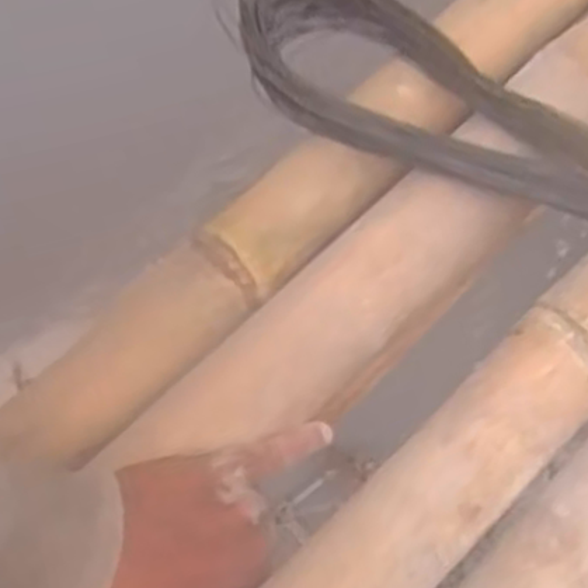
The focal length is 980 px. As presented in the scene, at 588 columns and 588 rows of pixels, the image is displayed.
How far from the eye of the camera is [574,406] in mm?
460

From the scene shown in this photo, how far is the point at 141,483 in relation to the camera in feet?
1.545

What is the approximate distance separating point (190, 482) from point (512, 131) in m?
0.250

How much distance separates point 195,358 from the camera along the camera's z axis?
522mm

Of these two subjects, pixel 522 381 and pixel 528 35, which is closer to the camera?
pixel 522 381

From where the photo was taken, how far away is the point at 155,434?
49.5 centimetres

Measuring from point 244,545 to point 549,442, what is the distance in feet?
0.514

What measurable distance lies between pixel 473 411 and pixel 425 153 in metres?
0.141

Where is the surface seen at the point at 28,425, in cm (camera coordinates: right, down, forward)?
(-13.2, 6.7, 50.9)

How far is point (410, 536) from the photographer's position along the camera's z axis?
1.446 feet

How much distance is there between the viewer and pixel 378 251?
1.660ft

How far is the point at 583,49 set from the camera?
1.764ft

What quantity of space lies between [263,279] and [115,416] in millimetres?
104

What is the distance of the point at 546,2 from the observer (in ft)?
1.862

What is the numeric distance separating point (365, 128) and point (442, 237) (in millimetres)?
70

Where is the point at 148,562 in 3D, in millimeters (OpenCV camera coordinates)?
(-67, 124, 454)

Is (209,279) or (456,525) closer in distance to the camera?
(456,525)

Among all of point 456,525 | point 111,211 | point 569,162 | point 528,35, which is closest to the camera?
point 456,525

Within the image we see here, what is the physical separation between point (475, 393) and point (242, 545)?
0.443ft

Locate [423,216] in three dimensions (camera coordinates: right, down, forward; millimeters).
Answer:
(67, -40, 511)

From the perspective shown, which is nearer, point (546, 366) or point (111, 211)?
point (546, 366)

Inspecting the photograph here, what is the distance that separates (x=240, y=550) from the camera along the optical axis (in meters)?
0.472

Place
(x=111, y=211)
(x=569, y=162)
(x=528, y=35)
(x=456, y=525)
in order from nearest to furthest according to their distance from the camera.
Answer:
1. (x=456, y=525)
2. (x=569, y=162)
3. (x=528, y=35)
4. (x=111, y=211)
